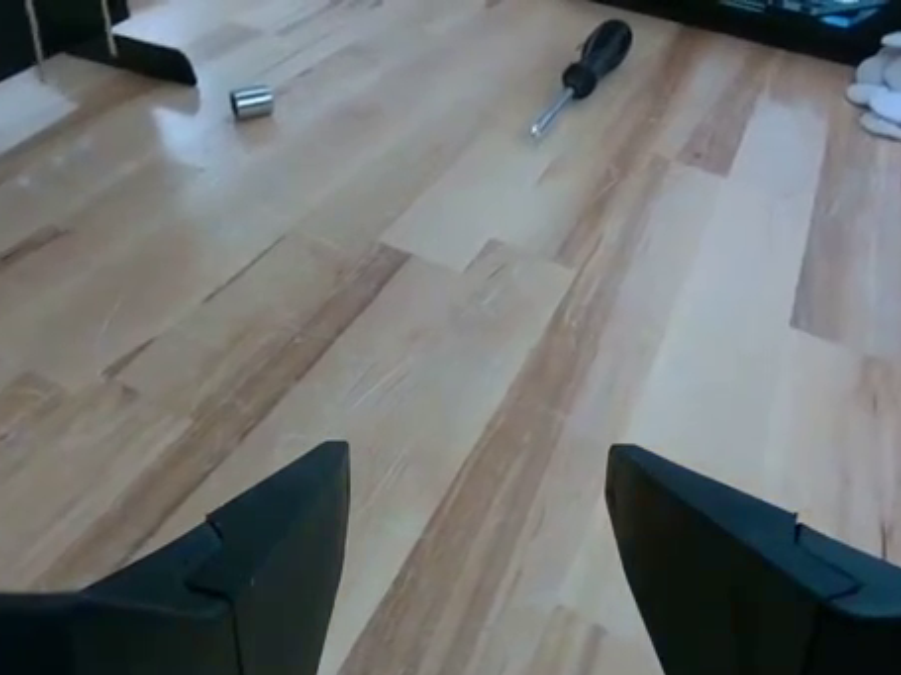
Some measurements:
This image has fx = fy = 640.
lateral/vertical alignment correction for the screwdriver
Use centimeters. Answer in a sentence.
Jog 11 cm to the right and 11 cm up.
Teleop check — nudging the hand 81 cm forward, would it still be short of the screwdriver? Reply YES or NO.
NO.
